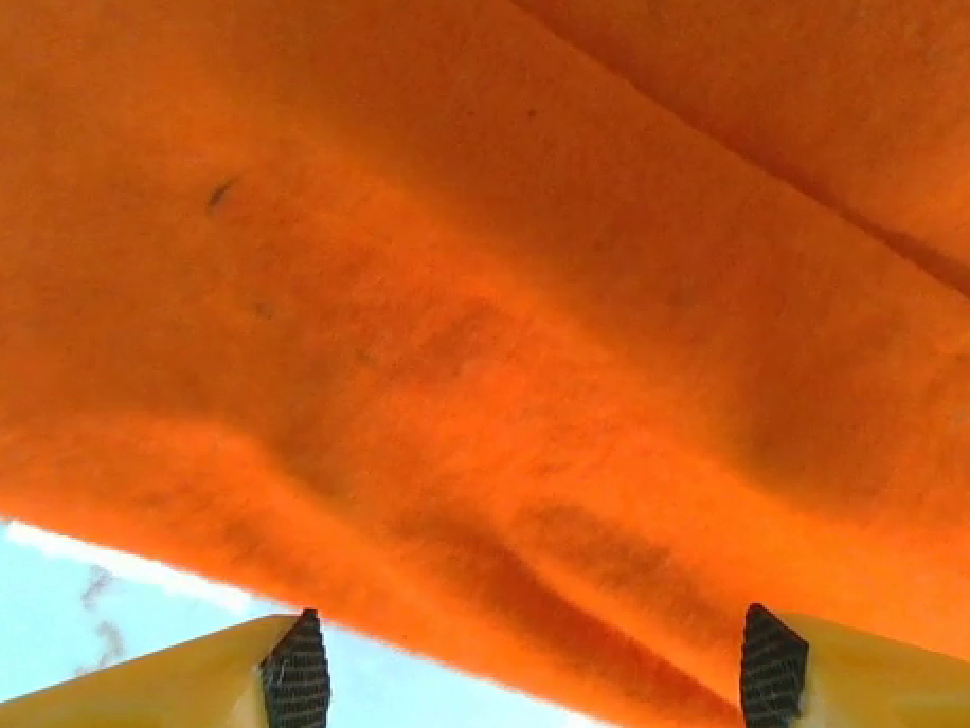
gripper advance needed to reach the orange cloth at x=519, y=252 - 2.3 cm
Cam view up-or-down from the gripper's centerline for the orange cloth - up
